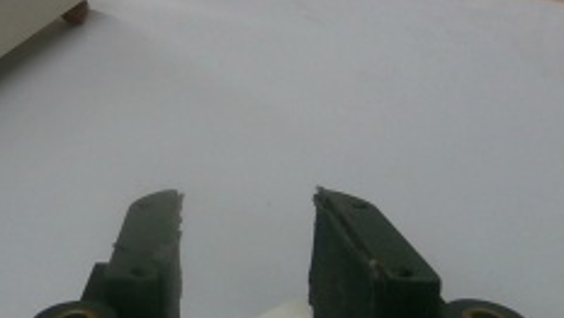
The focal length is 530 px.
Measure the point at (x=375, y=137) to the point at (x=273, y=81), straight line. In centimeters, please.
about 5.8 cm
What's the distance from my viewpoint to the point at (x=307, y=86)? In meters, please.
about 0.263 m
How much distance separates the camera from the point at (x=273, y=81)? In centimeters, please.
about 26.4 cm
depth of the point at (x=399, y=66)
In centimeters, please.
about 28.2 cm
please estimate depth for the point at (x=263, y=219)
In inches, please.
about 7.9 in
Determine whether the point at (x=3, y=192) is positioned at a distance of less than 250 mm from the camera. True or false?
true
